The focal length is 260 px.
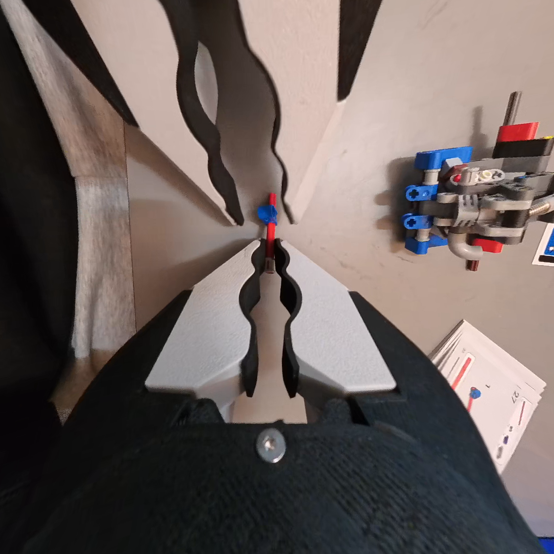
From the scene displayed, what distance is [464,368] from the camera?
201mm

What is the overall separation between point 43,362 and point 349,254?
9.49 inches

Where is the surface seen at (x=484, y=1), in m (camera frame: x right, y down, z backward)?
(0.110, -0.146, -0.133)

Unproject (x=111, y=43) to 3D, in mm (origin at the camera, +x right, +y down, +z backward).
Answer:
(-48, -67, -69)

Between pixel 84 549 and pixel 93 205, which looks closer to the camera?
pixel 84 549

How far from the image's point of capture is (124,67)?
0.074 m

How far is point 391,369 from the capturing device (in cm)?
7.0

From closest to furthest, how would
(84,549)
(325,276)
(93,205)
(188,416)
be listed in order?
(84,549) → (188,416) → (325,276) → (93,205)

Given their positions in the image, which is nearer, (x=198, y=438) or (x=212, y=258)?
(x=198, y=438)

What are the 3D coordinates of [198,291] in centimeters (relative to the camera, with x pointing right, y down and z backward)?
(-2.9, 0.5, -9.3)

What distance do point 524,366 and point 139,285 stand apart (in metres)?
0.298

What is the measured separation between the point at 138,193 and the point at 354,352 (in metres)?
0.145

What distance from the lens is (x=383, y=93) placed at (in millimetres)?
143

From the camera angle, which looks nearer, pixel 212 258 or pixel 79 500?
pixel 79 500

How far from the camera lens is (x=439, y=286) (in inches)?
7.31

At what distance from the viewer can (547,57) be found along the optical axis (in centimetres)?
14.5

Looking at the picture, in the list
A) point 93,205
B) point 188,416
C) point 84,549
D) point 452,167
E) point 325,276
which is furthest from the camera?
point 93,205

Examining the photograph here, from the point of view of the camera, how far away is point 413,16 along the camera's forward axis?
132 mm

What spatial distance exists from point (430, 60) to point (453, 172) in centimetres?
6.5

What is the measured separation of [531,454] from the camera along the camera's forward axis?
24.9 cm

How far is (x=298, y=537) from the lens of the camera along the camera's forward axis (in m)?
0.041

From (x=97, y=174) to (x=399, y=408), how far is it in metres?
0.224

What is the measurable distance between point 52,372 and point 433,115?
1.079 feet
